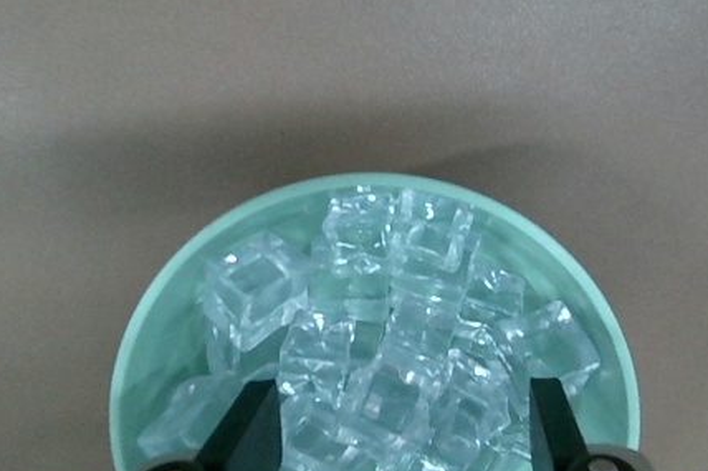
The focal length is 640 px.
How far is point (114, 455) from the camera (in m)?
0.160
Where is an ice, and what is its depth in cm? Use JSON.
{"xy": [255, 286], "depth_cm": 17.4}
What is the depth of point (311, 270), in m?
0.175
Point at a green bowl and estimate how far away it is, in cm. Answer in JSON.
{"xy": [161, 354], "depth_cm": 16.9}
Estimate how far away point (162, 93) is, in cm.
20.0
